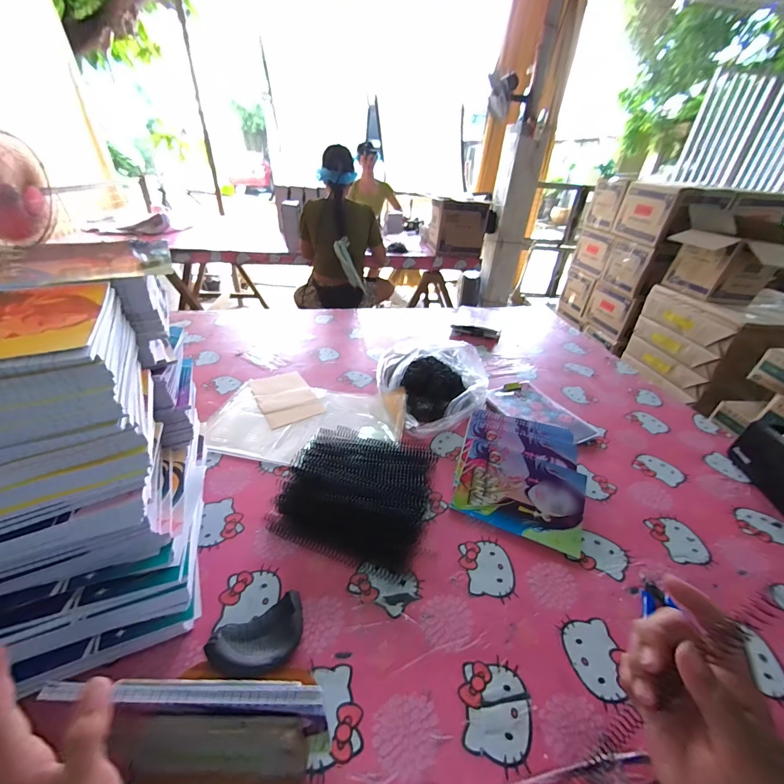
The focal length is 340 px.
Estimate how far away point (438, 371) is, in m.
0.758
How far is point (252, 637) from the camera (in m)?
0.372
